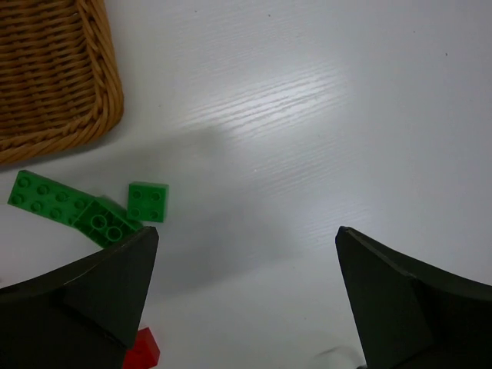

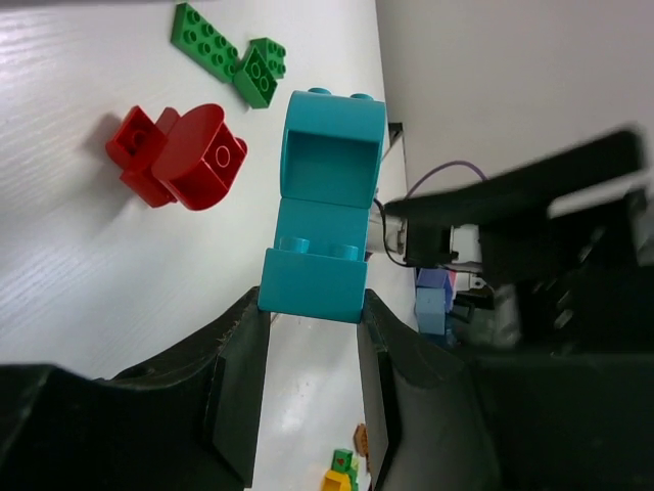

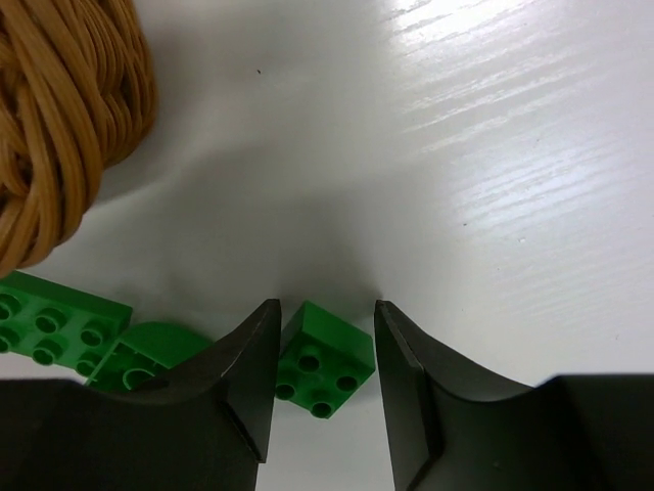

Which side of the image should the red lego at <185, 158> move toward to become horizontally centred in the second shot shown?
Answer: right
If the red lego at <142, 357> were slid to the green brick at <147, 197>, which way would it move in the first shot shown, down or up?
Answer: up
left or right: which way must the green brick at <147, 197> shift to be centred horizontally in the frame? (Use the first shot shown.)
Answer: right
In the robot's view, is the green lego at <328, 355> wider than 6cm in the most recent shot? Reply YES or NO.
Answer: NO
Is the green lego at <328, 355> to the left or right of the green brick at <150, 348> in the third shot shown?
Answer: right
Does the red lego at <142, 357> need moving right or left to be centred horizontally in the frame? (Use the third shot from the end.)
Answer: right
